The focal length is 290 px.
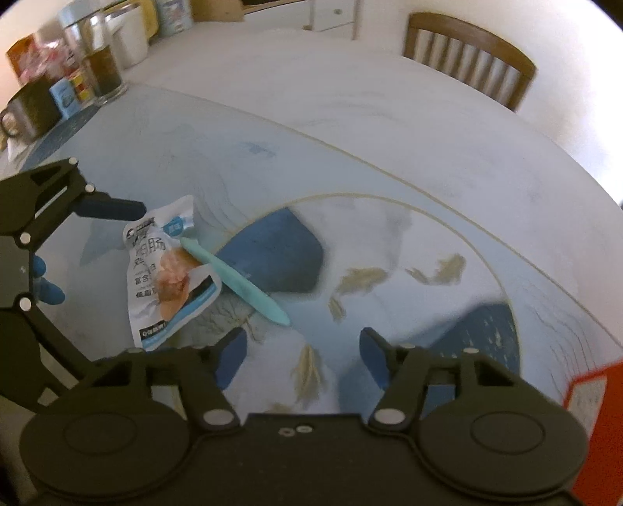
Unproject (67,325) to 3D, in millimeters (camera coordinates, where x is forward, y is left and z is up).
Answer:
(172, 192, -49)

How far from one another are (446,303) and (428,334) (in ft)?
0.092

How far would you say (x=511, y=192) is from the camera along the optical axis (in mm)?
241

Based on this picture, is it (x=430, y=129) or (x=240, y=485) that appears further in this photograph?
(x=430, y=129)

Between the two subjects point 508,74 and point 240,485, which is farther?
point 508,74

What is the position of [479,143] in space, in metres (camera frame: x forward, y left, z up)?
(0.275, -0.206, 0.144)

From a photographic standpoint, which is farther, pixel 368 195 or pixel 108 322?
pixel 368 195

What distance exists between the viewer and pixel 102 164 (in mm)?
255

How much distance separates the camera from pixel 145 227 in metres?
0.196

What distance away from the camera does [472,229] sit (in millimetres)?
217

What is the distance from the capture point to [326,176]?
9.39 inches

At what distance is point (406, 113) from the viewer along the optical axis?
29.2 cm

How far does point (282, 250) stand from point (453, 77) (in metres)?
1.006

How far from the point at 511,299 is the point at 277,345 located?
0.183 meters

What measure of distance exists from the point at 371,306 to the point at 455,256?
0.272ft

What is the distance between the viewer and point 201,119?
283 mm

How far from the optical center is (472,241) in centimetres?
21.2

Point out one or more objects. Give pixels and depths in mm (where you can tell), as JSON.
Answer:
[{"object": "stick", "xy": [241, 288], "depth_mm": 186}, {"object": "red box", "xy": [592, 408]}, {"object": "pouch", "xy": [171, 276], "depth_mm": 175}]
